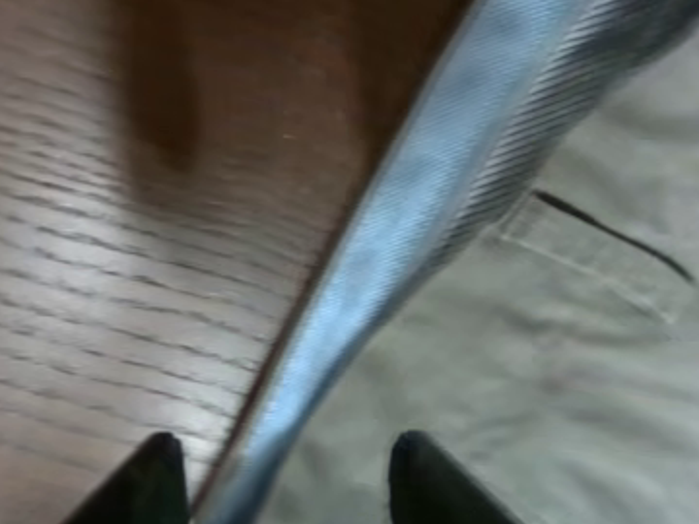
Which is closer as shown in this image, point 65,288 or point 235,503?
point 65,288

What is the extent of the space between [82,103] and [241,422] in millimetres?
82

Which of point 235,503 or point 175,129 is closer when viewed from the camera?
point 175,129

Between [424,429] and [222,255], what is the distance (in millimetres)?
70

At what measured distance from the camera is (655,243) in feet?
0.504

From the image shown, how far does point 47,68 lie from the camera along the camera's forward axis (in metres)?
0.112

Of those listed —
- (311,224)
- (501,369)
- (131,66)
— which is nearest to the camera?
(131,66)

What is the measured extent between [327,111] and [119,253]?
5.2 cm

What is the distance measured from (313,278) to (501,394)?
0.195ft

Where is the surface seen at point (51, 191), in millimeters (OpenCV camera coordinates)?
(-60, -14, 121)

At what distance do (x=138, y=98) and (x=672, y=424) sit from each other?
159 mm

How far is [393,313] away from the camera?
14.7cm

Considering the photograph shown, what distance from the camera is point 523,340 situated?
0.158 metres

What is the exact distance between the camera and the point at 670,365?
17.0cm

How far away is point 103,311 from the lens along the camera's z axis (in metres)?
0.133

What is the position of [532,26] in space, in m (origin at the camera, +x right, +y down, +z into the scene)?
(0.036, -0.046, 0.126)

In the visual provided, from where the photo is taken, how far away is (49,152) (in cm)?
11.8

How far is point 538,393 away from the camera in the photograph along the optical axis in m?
0.165

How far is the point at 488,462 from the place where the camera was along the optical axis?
0.172 metres

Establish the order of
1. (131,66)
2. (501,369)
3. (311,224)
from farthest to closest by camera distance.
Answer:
(501,369) → (311,224) → (131,66)

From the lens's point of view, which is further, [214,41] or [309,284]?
[309,284]

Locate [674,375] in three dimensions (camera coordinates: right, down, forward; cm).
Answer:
(8.3, 2.9, 17.1)
